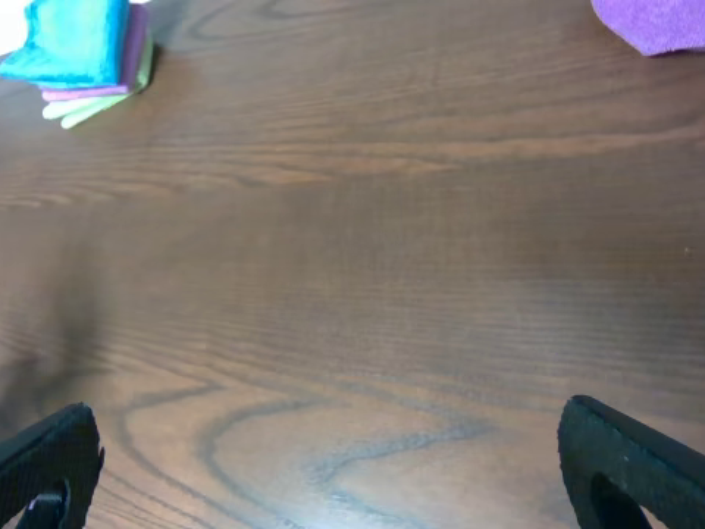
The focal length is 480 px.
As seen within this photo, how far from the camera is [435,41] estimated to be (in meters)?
0.418

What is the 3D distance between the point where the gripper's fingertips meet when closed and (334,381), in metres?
0.233

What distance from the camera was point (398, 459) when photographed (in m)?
0.288

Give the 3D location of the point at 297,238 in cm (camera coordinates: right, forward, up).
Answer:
(-4.5, 38.7, 2.1)

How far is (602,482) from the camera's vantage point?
85 millimetres

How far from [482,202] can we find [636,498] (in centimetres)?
27.7

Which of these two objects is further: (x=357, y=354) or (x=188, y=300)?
(x=188, y=300)

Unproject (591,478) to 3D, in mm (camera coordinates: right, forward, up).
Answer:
(42, 87, -38)

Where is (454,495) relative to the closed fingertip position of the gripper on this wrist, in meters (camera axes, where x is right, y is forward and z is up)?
(0.063, 0.174, -0.094)

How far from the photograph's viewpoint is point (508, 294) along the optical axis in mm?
304

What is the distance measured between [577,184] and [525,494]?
0.190m

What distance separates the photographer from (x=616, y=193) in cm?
30.5

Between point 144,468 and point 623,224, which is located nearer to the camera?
point 623,224

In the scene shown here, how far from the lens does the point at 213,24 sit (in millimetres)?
578

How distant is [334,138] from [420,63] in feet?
0.320

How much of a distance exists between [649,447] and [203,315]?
36.0 centimetres

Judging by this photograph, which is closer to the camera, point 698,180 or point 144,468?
point 698,180

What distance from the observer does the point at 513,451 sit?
0.268 metres

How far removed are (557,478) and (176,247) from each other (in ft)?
1.154

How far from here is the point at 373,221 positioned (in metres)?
0.365

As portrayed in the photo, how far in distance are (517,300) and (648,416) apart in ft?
0.290

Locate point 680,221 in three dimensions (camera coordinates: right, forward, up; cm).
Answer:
(18.7, 28.4, 2.5)

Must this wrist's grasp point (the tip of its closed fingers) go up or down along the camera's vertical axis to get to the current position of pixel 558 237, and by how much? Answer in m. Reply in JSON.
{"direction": "up", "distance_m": 0.051}

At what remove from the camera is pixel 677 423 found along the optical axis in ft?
0.809

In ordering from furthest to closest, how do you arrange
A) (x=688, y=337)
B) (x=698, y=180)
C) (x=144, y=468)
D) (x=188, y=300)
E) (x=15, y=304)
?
(x=15, y=304) → (x=188, y=300) → (x=144, y=468) → (x=698, y=180) → (x=688, y=337)

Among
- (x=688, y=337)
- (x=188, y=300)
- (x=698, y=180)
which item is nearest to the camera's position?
(x=688, y=337)

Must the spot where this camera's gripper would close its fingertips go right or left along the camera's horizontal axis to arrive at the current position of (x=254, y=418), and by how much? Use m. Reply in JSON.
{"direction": "left", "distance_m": 0.063}
